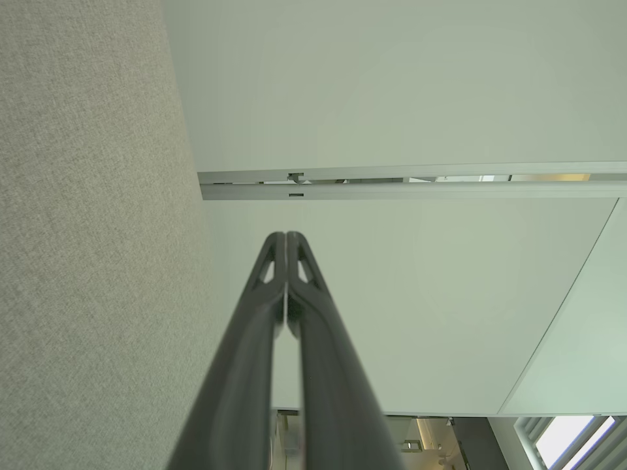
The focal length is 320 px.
The point at [487, 297] has a depth from the camera of 37.9in.
The point at [565, 345] has a depth from the camera of 41.4in.
The point at [517, 395] has a depth from the camera of 47.0in.
